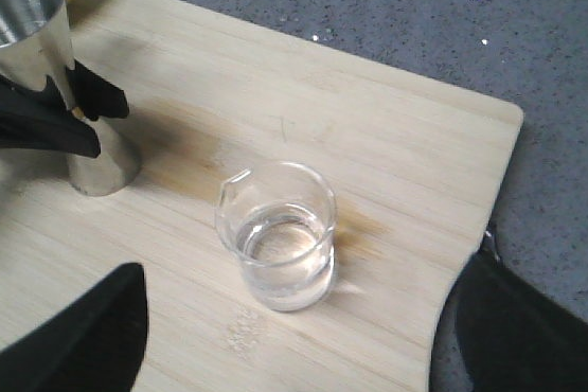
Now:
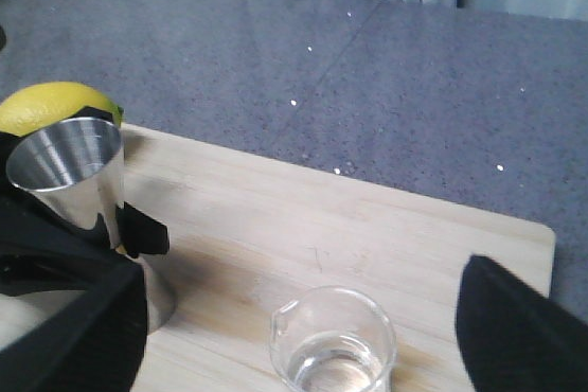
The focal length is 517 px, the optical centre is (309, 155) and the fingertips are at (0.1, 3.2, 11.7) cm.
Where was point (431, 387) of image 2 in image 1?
[376, 251]
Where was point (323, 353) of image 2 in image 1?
[274, 218]
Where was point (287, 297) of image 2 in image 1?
[249, 163]
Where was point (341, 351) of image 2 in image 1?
[291, 217]
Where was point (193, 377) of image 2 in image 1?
[154, 233]
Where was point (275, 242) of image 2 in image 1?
[242, 109]
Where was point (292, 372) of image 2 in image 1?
[242, 237]
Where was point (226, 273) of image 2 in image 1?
[191, 138]
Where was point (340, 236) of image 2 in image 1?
[308, 107]
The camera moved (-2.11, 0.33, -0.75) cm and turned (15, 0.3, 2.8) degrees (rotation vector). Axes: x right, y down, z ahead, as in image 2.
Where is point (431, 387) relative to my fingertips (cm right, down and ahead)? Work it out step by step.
Same point in image 1: (376, 251)
Lens distortion: small
With the camera's turn undone = (376, 251) rotated by (-15, -0.3, -2.8) degrees = (388, 398)
Shift in x = 388 - 431 = -43 px
Pixels from centre = 388 - 309 = 79 px
Depth = (focal length * move right - pixels from centre * move ahead) / shift = (517 * (-2.11) - 79 * (-0.75)) / (-43) = (-1090.87 - (-59.25)) / (-43) = -1031.62 / (-43) = 24.0 cm
Right of the camera = (x - centre x) * depth / focal length = (431 - 309) * 24.0 / 517 = 5.7 cm
Down from the camera = (y - centre y) * depth / focal length = (387 - 155) * 24.0 / 517 = 10.8 cm
Offset = (right, down, depth) - fingertips = (5.7, 10.8, 24.0) - (0.1, 3.2, 11.7) = (5.6, 7.6, 12.3) cm
Is that point where the fingertips would close? no
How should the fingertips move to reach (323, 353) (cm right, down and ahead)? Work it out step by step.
Same point in image 1: (274, 218)
Lens distortion: small
With the camera's turn undone = (274, 218) rotated by (-15, -0.3, -2.8) degrees = (276, 365)
Shift in x = 276 - 323 = -47 px
Pixels from centre = 276 - 309 = -33 px
Depth = (focal length * move right - pixels from centre * move ahead) / shift = (517 * (-2.11) - (-33) * (-0.75)) / (-47) = (-1090.87 - 24.75) / (-47) = -1115.62 / (-47) = 23.7 cm
Right of the camera = (x - centre x) * depth / focal length = (323 - 309) * 23.7 / 517 = 0.6 cm
Down from the camera = (y - centre y) * depth / focal length = (353 - 155) * 23.7 / 517 = 9.1 cm
Offset = (right, down, depth) - fingertips = (0.6, 9.1, 23.7) - (0.1, 3.2, 11.7) = (0.5, 5.9, 12.0) cm
Is that point where the fingertips would close? no
